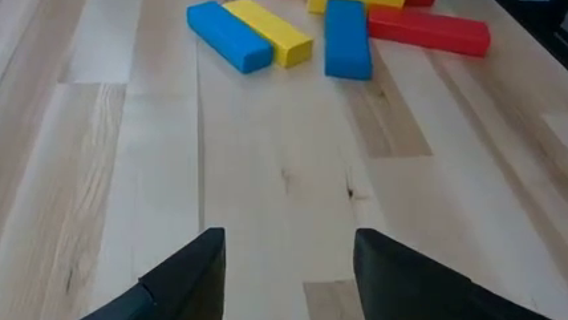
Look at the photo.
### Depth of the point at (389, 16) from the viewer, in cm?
Around 34 cm.

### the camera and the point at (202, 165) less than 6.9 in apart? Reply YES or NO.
NO.

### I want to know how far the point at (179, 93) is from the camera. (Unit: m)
Around 0.26 m.

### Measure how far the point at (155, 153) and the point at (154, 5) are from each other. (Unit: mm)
Around 170 mm.

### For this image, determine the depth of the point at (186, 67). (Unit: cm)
Around 29 cm.

